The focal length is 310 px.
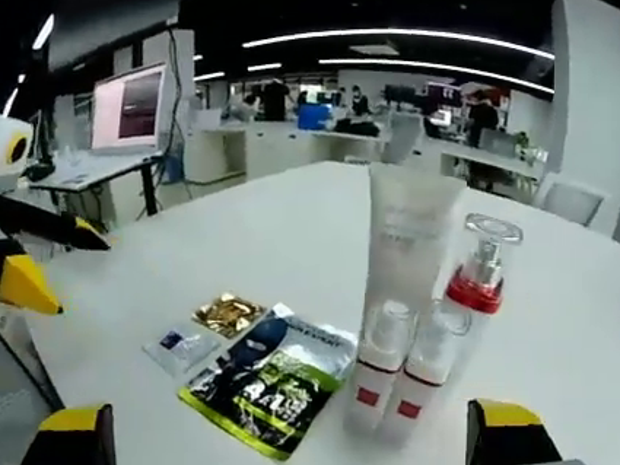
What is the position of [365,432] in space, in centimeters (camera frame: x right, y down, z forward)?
(4.5, 15.1, 19.9)

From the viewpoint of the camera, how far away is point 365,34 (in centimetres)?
429.6

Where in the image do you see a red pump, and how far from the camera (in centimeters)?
[452, 309], 16.5 centimeters

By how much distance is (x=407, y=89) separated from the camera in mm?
4738

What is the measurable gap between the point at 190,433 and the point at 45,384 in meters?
0.187

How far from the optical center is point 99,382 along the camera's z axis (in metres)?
0.222

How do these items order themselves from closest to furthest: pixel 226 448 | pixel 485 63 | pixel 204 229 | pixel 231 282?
pixel 226 448
pixel 231 282
pixel 204 229
pixel 485 63

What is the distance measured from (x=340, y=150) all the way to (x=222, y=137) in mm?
1615

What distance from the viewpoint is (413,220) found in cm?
18.6

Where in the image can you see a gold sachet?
[222, 314]

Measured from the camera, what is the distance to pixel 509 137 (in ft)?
9.755

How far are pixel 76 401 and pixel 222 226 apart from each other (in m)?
0.430

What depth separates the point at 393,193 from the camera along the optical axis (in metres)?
0.189

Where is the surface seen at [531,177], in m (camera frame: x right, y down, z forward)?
(1.700, -0.482, 1.907)

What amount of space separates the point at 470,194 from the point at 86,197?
2.029 meters

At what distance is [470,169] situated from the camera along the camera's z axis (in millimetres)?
2986

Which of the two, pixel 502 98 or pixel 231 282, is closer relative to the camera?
pixel 231 282

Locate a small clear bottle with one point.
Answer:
[378,365]

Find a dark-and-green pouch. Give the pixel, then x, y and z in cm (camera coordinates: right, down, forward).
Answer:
(266, 387), at (-3.7, 13.3, 24.2)

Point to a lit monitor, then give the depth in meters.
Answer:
[134, 102], 0.675 meters

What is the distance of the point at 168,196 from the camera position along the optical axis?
3.215 metres

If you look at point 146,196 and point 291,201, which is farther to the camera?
point 146,196

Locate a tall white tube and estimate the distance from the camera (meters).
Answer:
[409, 248], 0.191 meters
